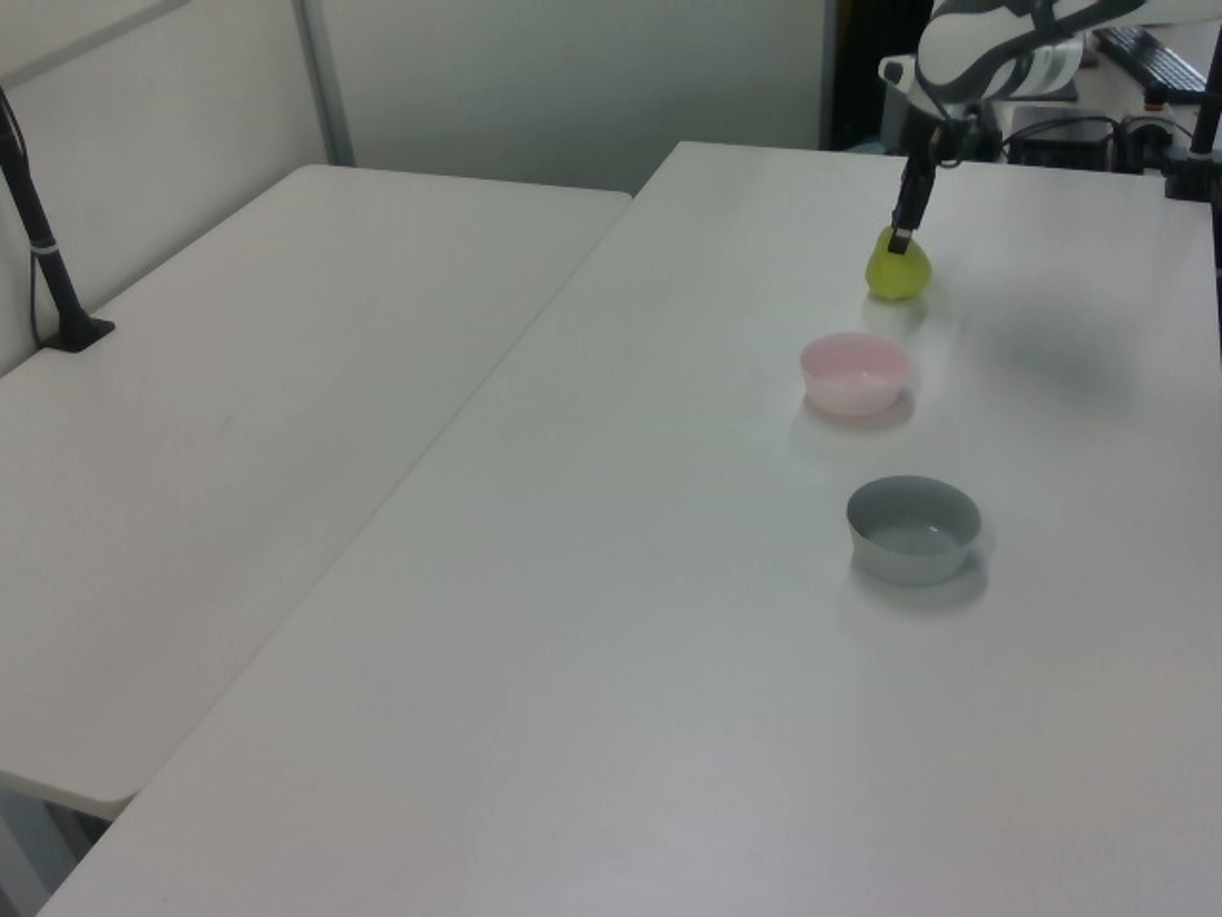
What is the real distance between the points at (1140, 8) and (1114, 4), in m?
0.023
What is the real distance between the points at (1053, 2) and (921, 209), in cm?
31.1
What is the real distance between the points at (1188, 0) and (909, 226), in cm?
40.1
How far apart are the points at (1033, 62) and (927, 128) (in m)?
0.170
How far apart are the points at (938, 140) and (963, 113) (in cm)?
4.0
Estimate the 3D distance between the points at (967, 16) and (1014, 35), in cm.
5.8
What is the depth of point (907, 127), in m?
1.332
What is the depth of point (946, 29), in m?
1.138
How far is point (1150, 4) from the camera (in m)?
1.004
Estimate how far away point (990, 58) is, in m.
1.114
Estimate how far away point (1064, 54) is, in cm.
117.3
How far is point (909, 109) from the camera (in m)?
1.337
